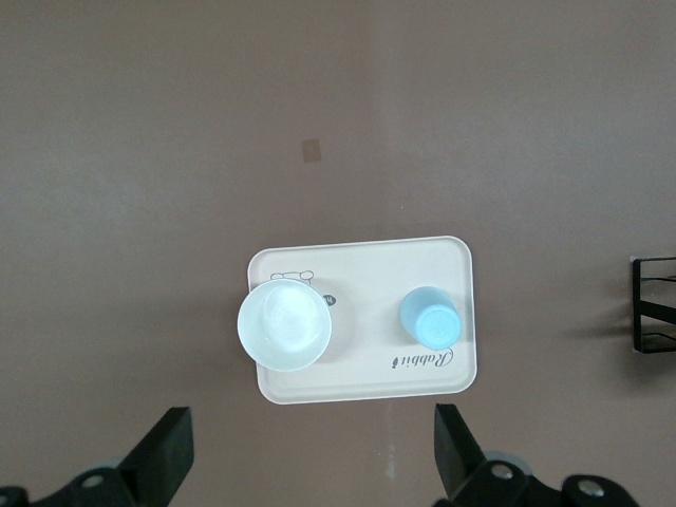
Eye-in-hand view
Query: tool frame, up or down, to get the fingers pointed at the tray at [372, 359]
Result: down
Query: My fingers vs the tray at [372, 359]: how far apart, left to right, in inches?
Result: 2.1 in to the right
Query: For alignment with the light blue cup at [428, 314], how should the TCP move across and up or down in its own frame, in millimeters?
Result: 112 mm to the right / 31 mm down
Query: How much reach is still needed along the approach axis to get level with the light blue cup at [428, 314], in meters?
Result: 0.314 m
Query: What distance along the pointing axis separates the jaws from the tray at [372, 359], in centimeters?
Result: 40.2 cm
